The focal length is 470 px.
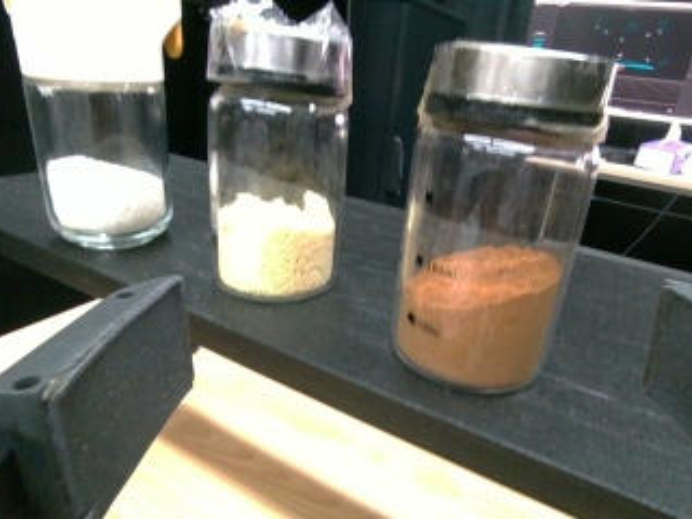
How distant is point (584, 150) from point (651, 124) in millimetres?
1730

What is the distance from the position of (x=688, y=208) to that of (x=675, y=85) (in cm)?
41.0

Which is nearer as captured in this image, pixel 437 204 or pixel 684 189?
pixel 437 204

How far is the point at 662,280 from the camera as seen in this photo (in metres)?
0.263

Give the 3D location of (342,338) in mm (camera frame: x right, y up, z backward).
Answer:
(-1, -31, -183)

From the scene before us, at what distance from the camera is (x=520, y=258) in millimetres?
137

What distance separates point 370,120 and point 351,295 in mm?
1412

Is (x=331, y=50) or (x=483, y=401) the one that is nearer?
(x=483, y=401)

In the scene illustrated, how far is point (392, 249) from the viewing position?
27.5cm

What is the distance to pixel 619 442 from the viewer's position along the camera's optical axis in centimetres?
13.8

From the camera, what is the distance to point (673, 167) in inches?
47.02

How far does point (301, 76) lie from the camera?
0.173 meters

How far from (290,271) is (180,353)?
11.2 centimetres

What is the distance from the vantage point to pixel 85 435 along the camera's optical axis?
62 millimetres

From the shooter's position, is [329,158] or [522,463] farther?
[329,158]

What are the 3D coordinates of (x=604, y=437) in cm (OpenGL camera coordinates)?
(8.0, -5.5, -14.0)

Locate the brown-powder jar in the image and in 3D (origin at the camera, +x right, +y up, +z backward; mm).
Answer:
(500, 217), at (45, 12, -133)

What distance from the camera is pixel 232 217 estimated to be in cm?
19.6
